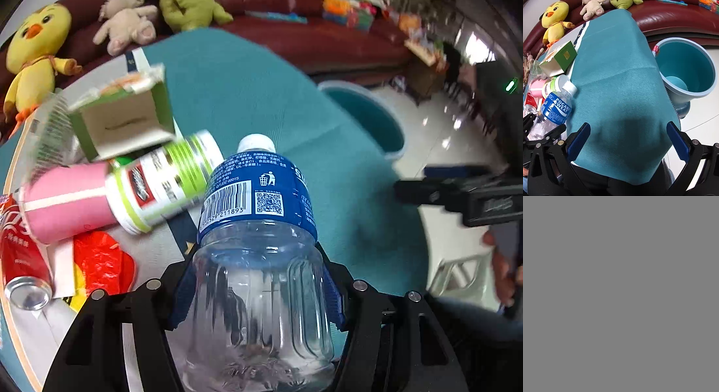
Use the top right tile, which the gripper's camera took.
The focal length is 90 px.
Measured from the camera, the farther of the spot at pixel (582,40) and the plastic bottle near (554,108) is the spot at pixel (582,40).
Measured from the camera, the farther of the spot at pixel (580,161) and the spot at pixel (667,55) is the spot at pixel (667,55).
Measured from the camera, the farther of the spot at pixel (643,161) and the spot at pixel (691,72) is the spot at pixel (691,72).
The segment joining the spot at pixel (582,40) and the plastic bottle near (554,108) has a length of 0.297 m.
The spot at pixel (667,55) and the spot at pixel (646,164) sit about 0.377 m from each other.
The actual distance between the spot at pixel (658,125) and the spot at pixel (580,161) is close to 0.179 m.
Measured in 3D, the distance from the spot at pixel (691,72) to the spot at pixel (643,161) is 0.412 m.
